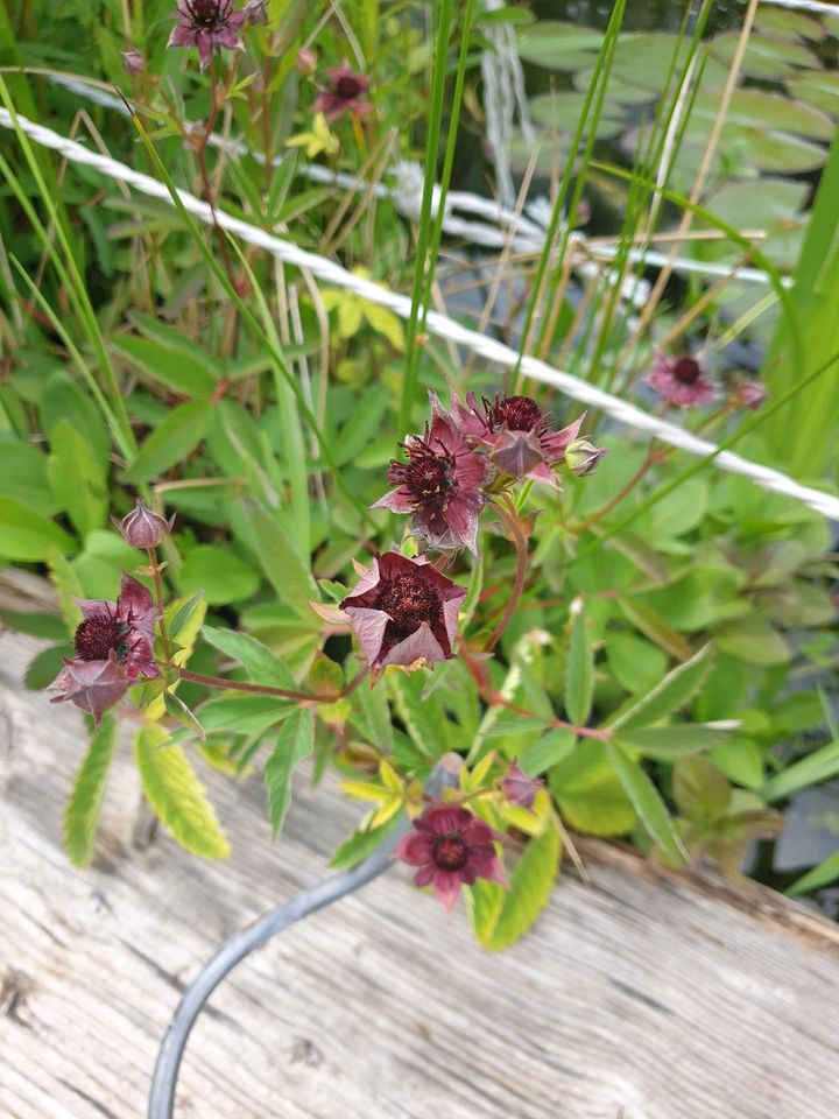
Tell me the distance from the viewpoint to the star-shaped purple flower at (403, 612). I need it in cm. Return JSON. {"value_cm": 22.8}
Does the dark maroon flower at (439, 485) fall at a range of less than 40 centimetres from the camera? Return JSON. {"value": true}
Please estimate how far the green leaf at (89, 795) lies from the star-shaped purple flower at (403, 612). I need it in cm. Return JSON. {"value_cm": 14.9}
